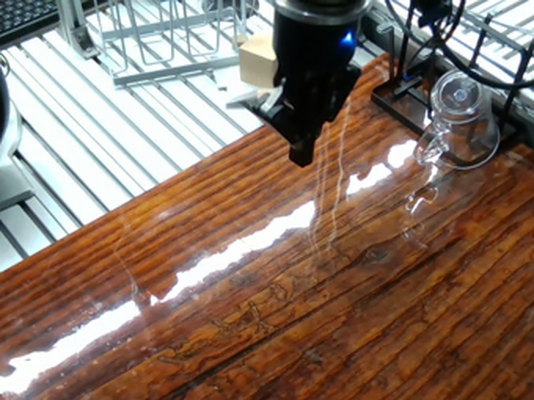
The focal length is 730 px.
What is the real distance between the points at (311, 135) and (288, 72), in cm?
9.1
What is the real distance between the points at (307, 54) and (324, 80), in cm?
5.9
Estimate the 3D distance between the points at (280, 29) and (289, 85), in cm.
4.9
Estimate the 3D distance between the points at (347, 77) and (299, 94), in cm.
6.7
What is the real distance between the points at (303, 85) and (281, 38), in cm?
5.1
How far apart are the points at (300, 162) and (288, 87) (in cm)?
10.7
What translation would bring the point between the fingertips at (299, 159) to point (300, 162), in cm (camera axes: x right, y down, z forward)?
0.1, 0.5, -1.0
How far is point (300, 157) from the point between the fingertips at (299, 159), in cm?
1.4
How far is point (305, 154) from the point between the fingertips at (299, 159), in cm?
1.9
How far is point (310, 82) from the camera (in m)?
0.650
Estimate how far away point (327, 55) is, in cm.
61.6
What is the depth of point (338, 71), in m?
0.681
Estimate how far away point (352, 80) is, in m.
0.704
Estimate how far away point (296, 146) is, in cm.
71.5
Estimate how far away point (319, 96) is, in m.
0.683
